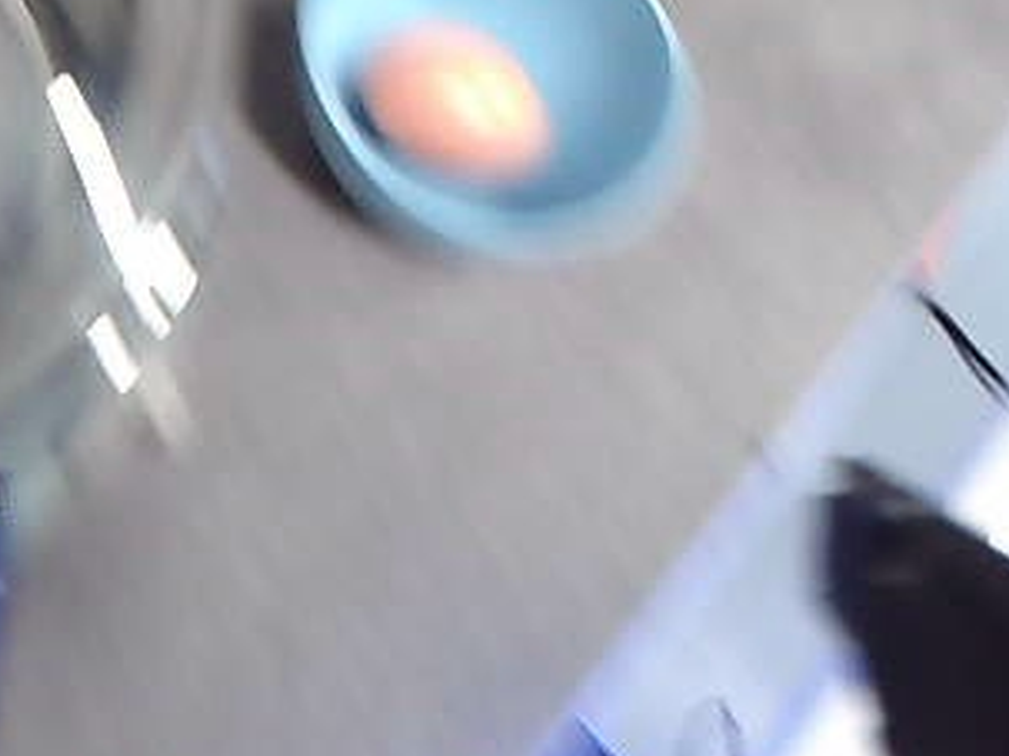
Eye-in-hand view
Question: Is the egg located at (451,98) small enough across to fit a 12 cm opening?
Answer: Yes

Question: Range to the egg located at (451,98)?
Answer: About 44.8 cm.

